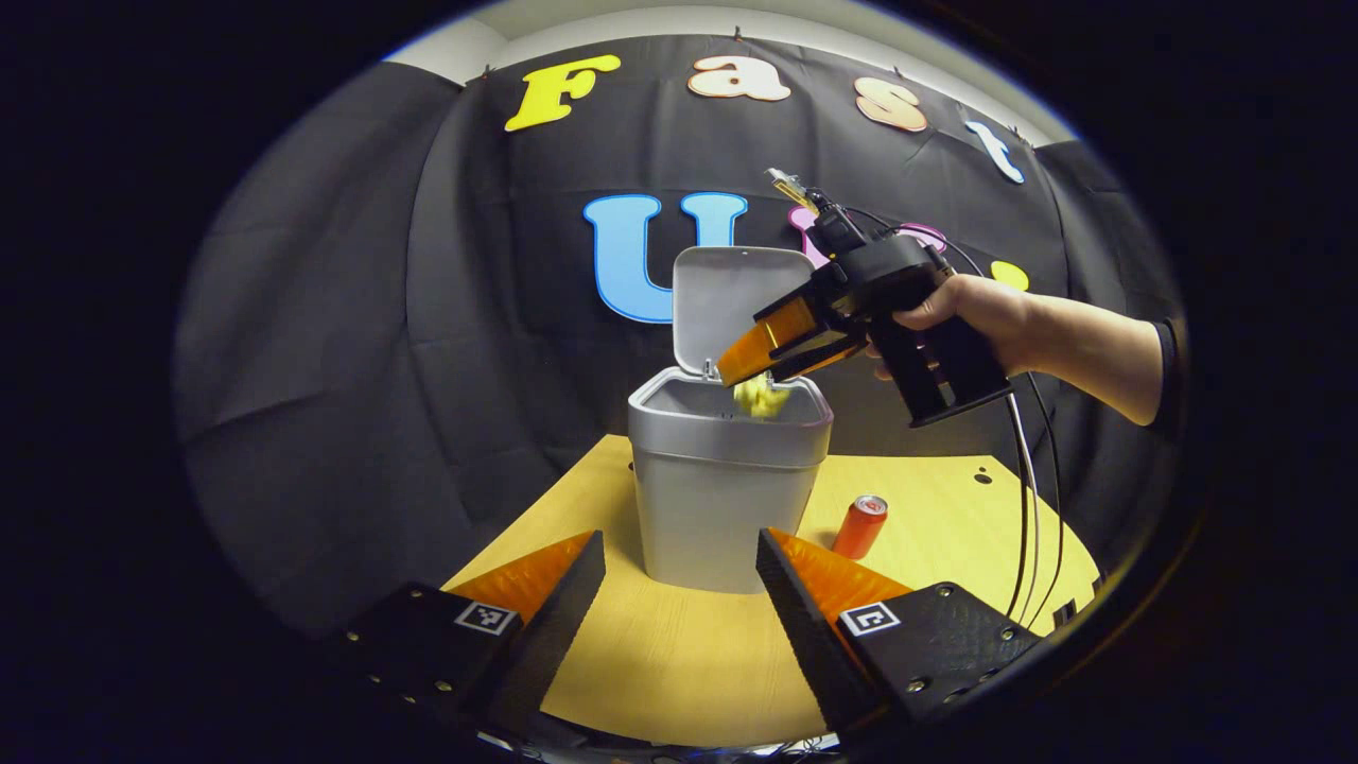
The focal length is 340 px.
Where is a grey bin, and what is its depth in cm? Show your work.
Position in the image: (724, 463)
Opposite edges: (628, 420), (832, 420)
Apparent size = 832 − 628 = 204 px
Physical size ≈ 19.4 cm
Distance from the camera = focal length × physical size ÷ apparent size = 340 × 19.4 ÷ 204 = 32.3 cm
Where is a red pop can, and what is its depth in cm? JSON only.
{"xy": [865, 518], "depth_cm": 40.4}
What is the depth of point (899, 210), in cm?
50.5
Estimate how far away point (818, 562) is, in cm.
10.6
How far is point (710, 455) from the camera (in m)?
0.31
